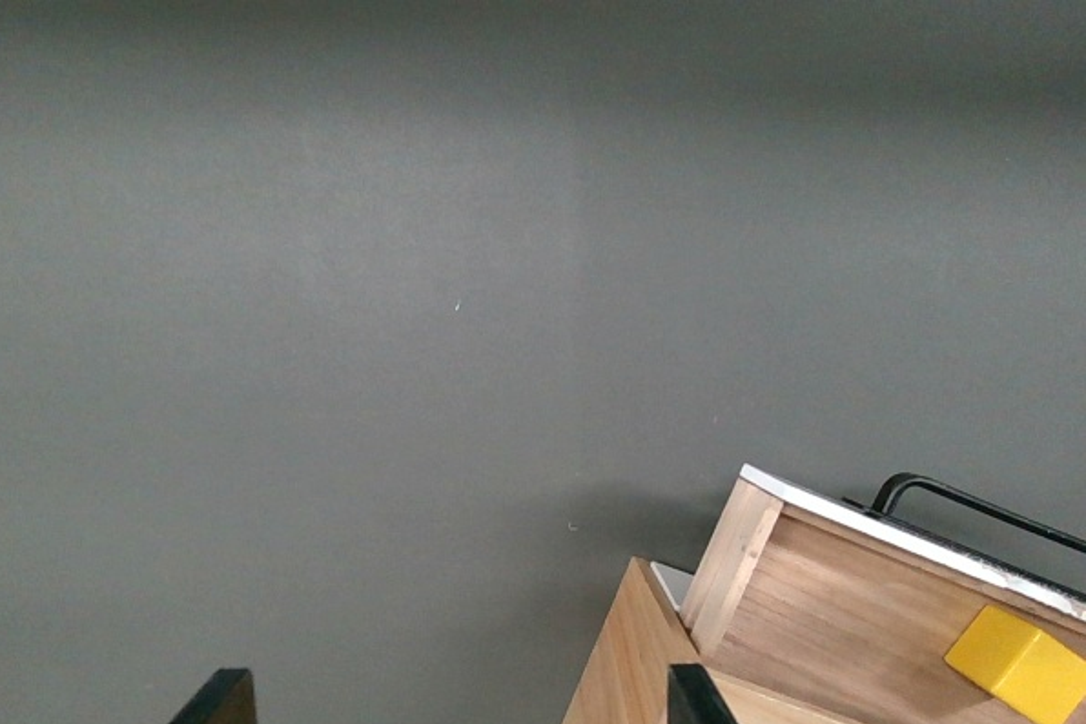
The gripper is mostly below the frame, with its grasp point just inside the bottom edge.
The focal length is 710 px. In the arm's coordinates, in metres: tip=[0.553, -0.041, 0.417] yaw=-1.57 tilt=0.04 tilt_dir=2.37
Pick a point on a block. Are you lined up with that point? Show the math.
Block: pixel (1012, 664)
Where the gripper would land: (512, 459)
Error right in the image ≈ 0.309 m
Error up in the image ≈ -0.108 m
Image right, in the arm's axes = (cos(yaw), sin(yaw)) = (cos(-1.57), sin(-1.57)) = (0.001, -1.000)
Image up, in the arm's axes = (-sin(yaw), cos(yaw)) = (1.000, 0.001)
Move = error right · image right + error up · image up = 0.309 · (0.001, -1.000) + (-0.108) · (1.000, 0.001) = (-0.108, -0.309) m
New position = tip + move = (0.553, -0.041) + (-0.108, -0.309) = (0.445, -0.350) m
Distance to move = √((-0.108)² + (-0.309)²) = 0.327 m
Lined up (within 0.02 m)? 0.327 ≥ 0.02, so no
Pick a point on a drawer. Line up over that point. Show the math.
Drawer: pixel (866, 611)
Where the gripper would land: (512, 459)
Error right in the image ≈ 0.237 m
Error up in the image ≈ -0.088 m
Image right, in the arm's axes = (cos(yaw), sin(yaw)) = (cos(-1.57), sin(-1.57)) = (0.001, -1.000)
Image up, in the arm's axes = (-sin(yaw), cos(yaw)) = (1.000, 0.001)
Move = error right · image right + error up · image up = 0.237 · (0.001, -1.000) + (-0.088) · (1.000, 0.001) = (-0.088, -0.237) m
New position = tip + move = (0.553, -0.041) + (-0.088, -0.237) = (0.465, -0.278) m
Distance to move = √((-0.088)² + (-0.237)²) = 0.253 m
Already lined up (within 0.02 m)? 0.253 ≥ 0.02, so no
